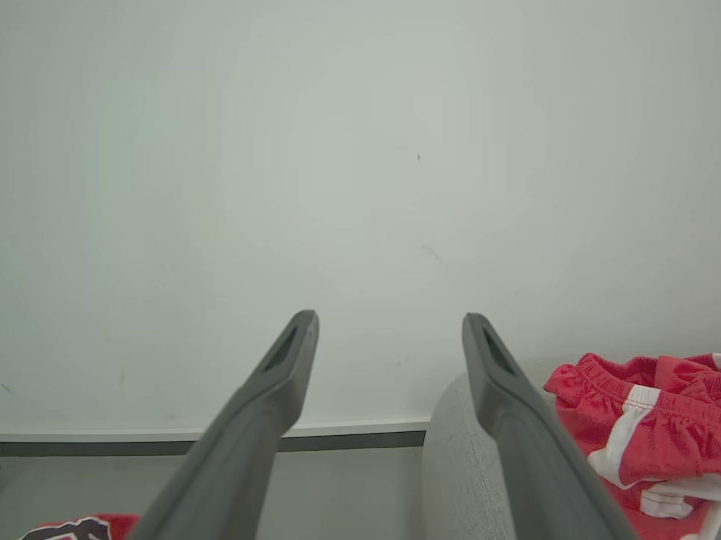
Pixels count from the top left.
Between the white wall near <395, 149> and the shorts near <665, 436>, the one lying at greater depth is the white wall.
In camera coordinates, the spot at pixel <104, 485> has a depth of 738 millimeters.
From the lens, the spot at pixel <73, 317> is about 727 millimeters away.
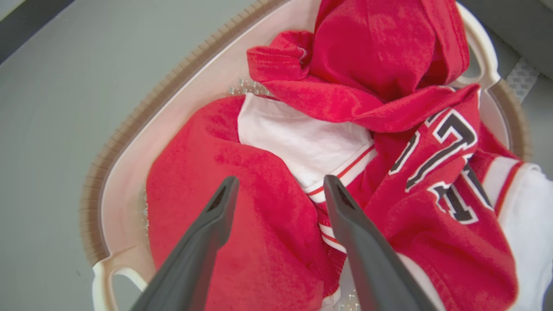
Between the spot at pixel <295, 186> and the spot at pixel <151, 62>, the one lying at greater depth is the spot at pixel <151, 62>.
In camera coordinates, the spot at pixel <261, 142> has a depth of 183 millimeters.
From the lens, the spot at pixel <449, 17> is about 128 millimeters away.
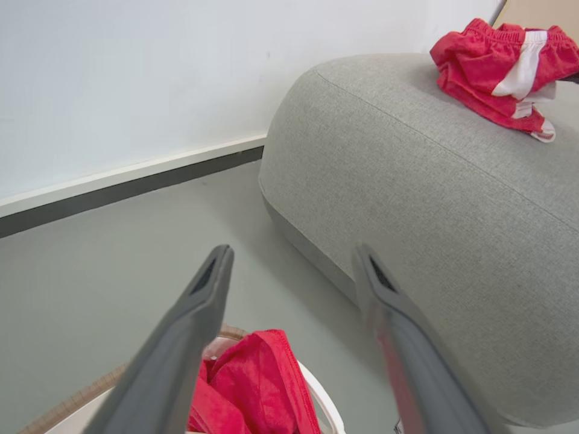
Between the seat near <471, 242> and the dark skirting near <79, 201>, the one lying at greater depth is the dark skirting.
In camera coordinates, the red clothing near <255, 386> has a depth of 259 millimeters.
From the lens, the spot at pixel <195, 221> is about 592 millimeters away.
